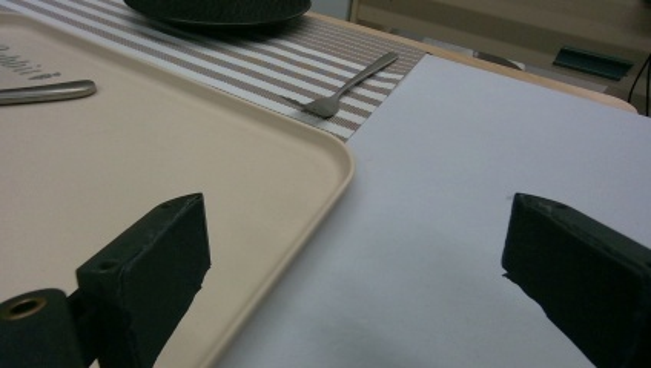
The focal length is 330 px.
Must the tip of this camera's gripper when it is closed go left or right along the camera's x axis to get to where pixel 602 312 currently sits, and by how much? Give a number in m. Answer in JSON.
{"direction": "right", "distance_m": 0.048}

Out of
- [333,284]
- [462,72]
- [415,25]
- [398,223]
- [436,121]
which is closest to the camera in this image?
[333,284]

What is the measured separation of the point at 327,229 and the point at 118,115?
167 millimetres

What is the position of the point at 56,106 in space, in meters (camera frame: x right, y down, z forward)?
(-0.186, -0.053, 0.229)

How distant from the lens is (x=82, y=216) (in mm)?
164

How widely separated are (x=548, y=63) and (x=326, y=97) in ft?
4.23

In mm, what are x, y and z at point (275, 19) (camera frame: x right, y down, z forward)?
(-53, -177, 357)

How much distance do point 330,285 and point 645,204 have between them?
0.734ft

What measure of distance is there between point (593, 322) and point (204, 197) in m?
0.17

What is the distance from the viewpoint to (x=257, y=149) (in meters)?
0.22

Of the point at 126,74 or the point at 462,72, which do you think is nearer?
the point at 126,74

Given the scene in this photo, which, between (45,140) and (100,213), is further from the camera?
(45,140)

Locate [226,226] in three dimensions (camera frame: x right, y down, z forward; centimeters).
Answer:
(-5.0, 2.2, 17.0)

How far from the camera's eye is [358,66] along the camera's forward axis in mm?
332

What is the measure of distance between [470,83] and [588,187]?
0.488ft

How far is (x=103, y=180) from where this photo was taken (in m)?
0.18

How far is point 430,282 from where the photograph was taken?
16.0 centimetres

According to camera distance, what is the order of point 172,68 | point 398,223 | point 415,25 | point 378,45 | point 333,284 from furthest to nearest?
point 415,25
point 378,45
point 172,68
point 398,223
point 333,284

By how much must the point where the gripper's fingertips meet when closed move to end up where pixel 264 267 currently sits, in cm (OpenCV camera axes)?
(-3.7, 3.3, 4.3)

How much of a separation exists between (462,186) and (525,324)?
9.0 cm

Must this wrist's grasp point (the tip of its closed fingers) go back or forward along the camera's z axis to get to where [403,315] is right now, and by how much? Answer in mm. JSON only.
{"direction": "forward", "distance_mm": 34}

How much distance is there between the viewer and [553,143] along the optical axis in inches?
10.45

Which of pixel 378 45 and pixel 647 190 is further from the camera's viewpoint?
pixel 378 45

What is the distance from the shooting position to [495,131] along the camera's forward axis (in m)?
0.27

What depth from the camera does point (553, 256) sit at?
0.262ft

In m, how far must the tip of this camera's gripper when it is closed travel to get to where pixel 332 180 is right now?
0.09

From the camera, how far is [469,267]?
16.9 centimetres
